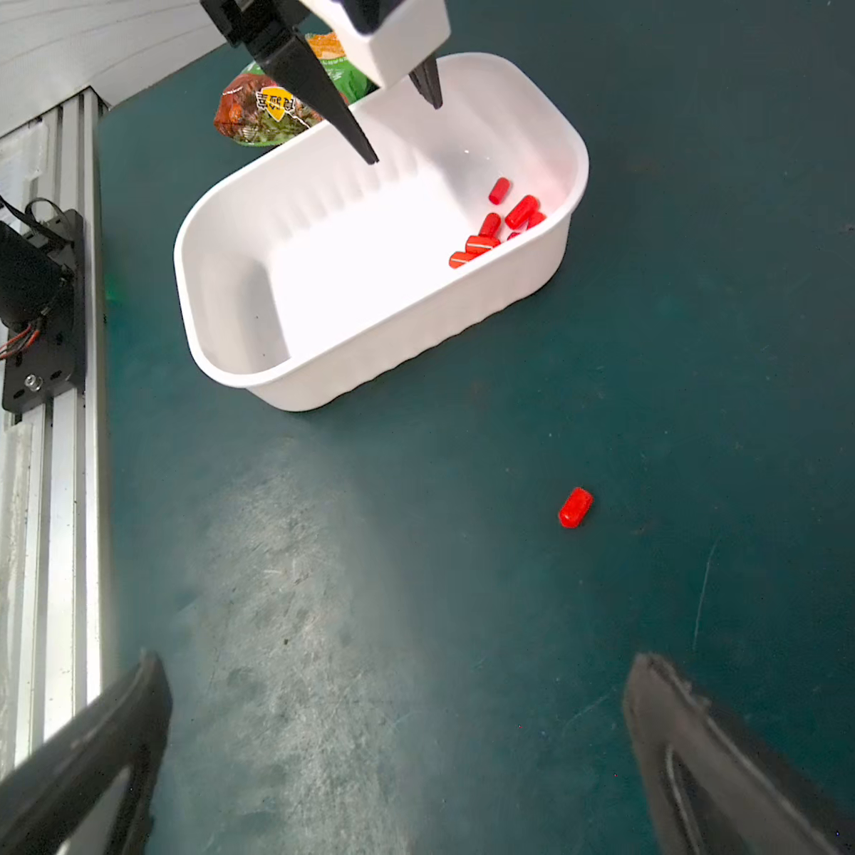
Prompt: lateral delta fingertips to the white storage box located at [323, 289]
Report lengths in cm.
Response: Left 5.2 centimeters

Prompt: Which way and how far, horizontally and vertically, to line the fingers up with the snack packet, in cm?
Response: Left 11.2 centimeters; up 11.9 centimeters

Prompt: How much more forward travel do the fingers need to be level with the snack packet, in cm?
Response: 40.8 centimeters

Prompt: If the gripper moves 60 centimeters in the direction it points, is it still short of the white storage box, or not?
Response: No

Prompt: How far above or below the gripper's pointing line is the white storage box in the wrist camera image, in cm?
Response: Up 0.6 centimeters

